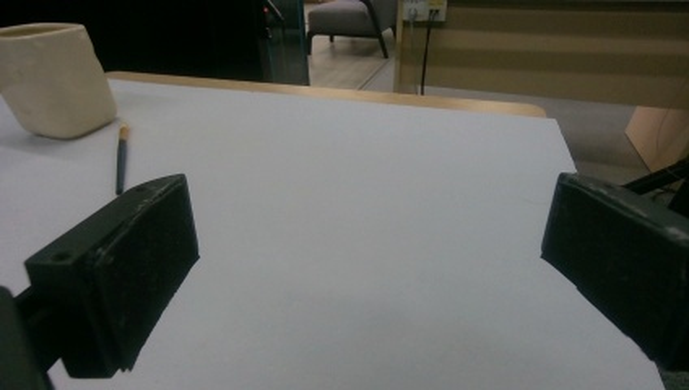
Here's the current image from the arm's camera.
Operator: depth of pixel column 168, row 200
[mm]
Robot: about 78 mm
Operator: Measure pixel column 358, row 265 to pixel column 257, row 368, straight line. [mm]
Robot: about 84 mm
Operator: Which object, pixel column 358, row 265 or pixel column 257, row 368, has more distance to the camera?
Robot: pixel column 358, row 265
Operator: Please tell me whether pixel column 641, row 96 or pixel column 205, row 184 is farther from the camera.
Robot: pixel column 641, row 96
Operator: In this picture, how far from the camera is pixel column 242, row 169 in mm?
Robot: about 334 mm
Operator: What's the camera depth reading for pixel column 418, row 202 in mm?
Robot: about 278 mm
